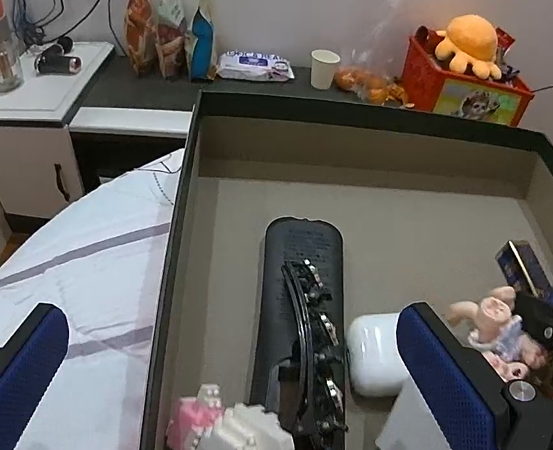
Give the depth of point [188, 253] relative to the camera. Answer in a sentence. Point [188, 253] sits 22.3 centimeters from the camera.
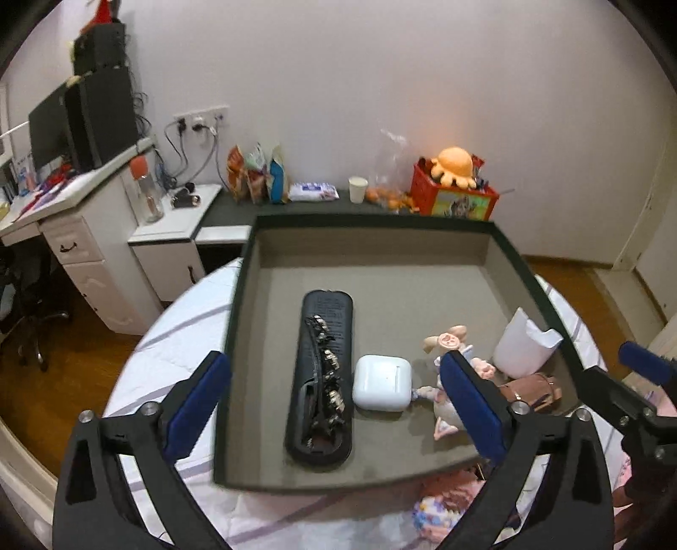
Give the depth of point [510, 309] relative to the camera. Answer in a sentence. Point [510, 309] sits 24.0 centimeters from the camera.
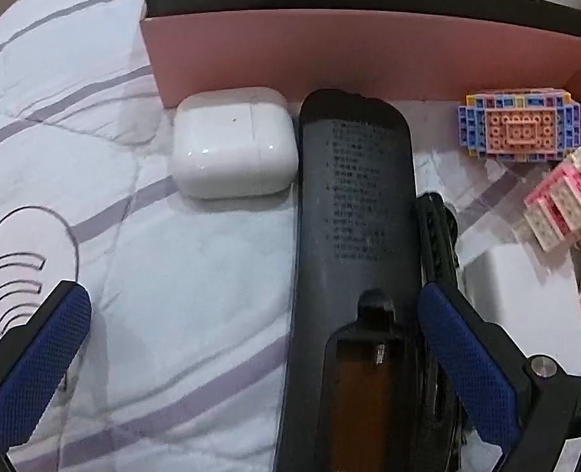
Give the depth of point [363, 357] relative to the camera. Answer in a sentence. Point [363, 357] sits 10.8 centimeters from the camera.
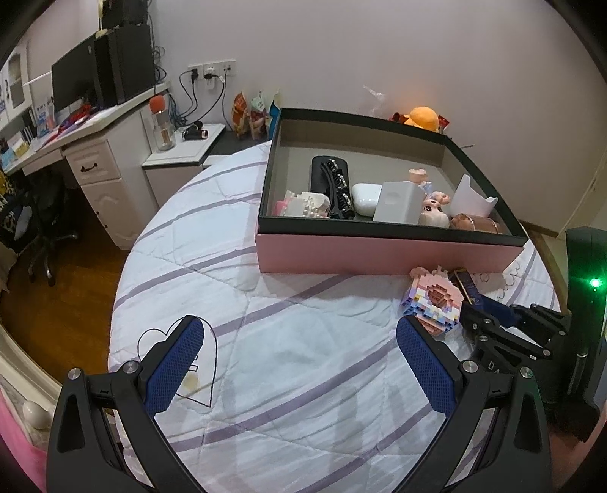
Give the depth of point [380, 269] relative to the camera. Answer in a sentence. Point [380, 269] sits 18.7 centimeters from the camera.
